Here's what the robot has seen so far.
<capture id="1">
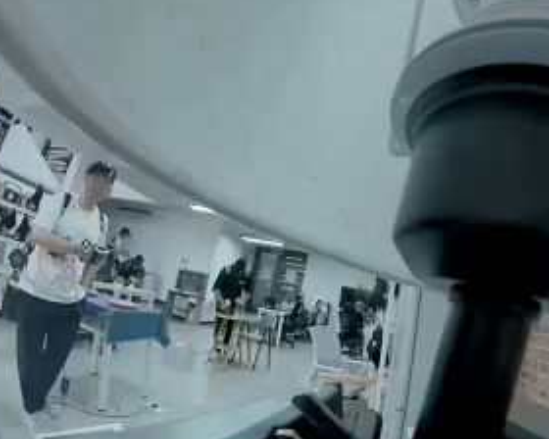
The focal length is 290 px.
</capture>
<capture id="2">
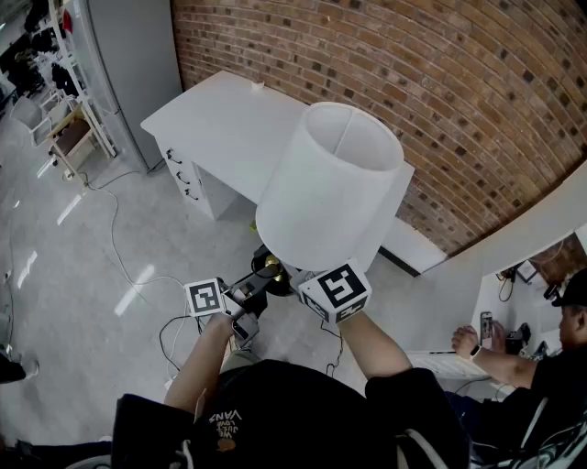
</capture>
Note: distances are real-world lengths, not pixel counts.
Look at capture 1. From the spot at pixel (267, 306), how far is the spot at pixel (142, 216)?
2.69 m
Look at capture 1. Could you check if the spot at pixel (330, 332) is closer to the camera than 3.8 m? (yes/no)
Yes
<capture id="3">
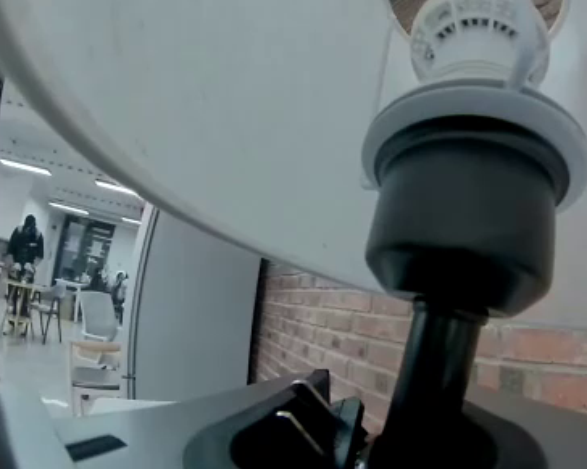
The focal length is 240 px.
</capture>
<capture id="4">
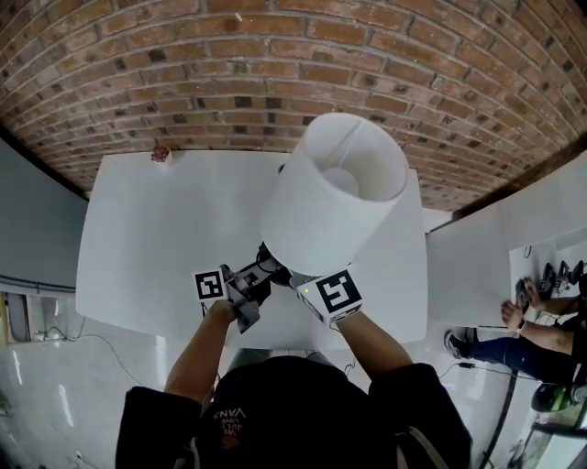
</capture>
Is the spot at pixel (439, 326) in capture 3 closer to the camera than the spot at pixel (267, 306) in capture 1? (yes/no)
Yes
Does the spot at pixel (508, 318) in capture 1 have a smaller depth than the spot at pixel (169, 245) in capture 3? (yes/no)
Yes
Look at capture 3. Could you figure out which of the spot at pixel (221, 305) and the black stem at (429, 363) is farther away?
The spot at pixel (221, 305)
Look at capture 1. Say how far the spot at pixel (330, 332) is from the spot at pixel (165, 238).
3.49 m
